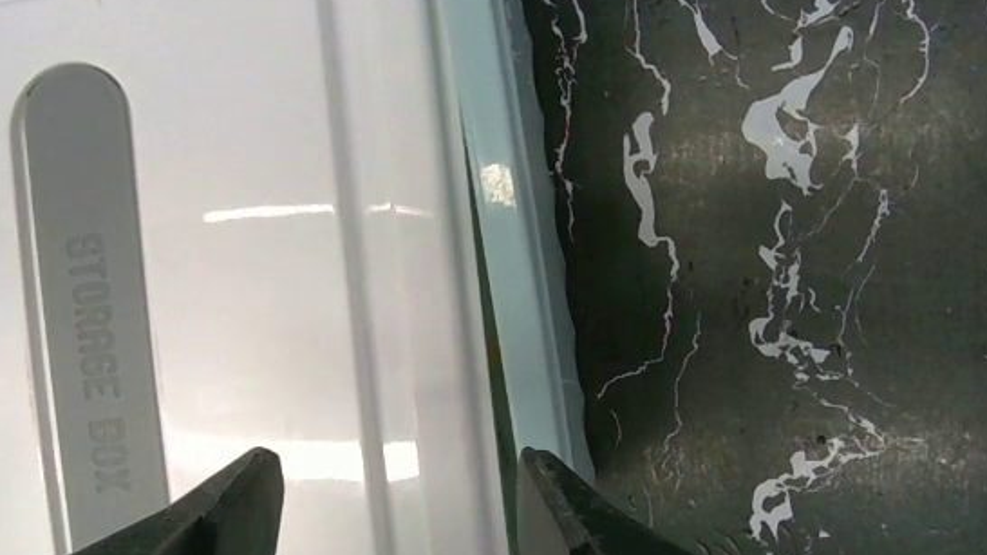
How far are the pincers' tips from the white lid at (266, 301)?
Distance is 0.078m.
